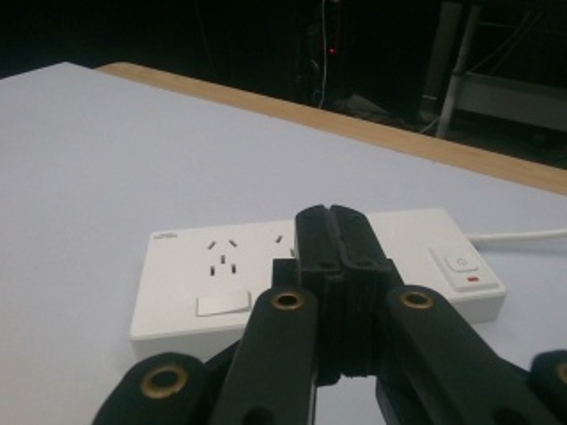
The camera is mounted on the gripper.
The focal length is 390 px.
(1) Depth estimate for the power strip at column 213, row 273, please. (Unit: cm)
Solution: roughly 23.4 cm
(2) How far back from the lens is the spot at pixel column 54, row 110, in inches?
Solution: roughly 18.9 in
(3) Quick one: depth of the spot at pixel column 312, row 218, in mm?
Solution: roughly 102 mm
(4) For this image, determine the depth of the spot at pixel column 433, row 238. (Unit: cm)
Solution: roughly 26.3 cm
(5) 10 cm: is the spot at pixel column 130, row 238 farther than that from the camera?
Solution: yes
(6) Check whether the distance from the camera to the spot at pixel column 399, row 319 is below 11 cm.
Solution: yes
